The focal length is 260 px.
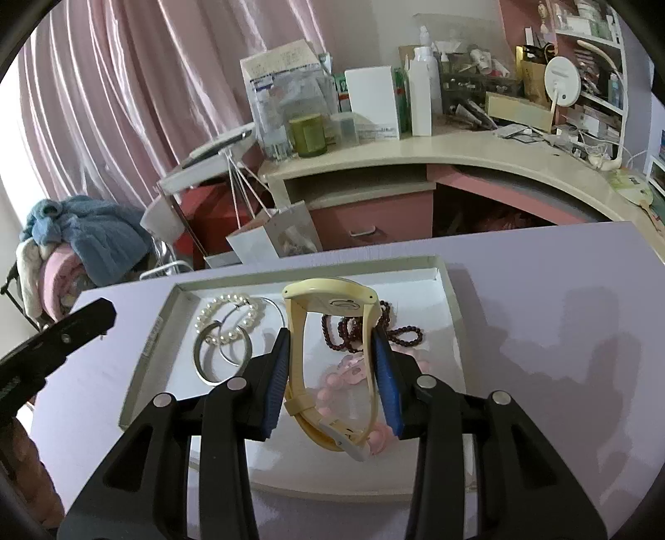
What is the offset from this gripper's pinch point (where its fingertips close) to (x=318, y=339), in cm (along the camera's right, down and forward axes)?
(-1.3, 2.2, 8.4)

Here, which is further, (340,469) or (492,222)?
(492,222)

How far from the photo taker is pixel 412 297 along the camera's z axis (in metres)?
0.219

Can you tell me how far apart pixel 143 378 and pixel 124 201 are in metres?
1.108

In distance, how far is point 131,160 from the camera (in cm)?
72.5

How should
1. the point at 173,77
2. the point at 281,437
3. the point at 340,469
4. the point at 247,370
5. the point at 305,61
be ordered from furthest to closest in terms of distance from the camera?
the point at 173,77 > the point at 305,61 > the point at 281,437 > the point at 340,469 > the point at 247,370

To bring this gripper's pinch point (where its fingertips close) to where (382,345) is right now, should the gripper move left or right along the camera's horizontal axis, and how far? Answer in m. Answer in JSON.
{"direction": "right", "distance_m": 0.020}

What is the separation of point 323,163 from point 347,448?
0.515 m

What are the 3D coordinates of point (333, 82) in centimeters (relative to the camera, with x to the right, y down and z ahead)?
(0.2, -45.1, 49.3)

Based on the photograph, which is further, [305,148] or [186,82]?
[186,82]

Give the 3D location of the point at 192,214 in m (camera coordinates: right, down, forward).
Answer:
(-0.361, -0.146, 0.584)

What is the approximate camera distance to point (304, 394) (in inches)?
4.28

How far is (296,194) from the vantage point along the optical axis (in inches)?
22.93

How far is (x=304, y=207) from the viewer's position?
565 millimetres

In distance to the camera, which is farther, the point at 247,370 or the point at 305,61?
the point at 305,61

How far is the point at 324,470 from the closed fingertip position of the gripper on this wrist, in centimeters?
10.1

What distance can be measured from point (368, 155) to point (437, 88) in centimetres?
38.8

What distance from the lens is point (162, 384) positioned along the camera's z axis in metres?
0.204

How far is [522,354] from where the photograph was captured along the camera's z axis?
0.514ft

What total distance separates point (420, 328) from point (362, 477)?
12.4 centimetres

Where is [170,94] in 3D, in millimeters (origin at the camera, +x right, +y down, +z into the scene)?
(-580, -629, 617)

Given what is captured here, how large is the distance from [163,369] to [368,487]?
0.745ft

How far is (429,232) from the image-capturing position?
2.186 feet

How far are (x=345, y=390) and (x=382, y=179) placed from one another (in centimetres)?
53.0

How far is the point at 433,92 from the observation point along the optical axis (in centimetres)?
58.4

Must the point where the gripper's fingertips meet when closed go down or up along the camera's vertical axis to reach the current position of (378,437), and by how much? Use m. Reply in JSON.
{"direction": "down", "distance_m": 0.072}

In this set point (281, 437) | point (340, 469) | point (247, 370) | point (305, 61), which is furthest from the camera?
point (305, 61)
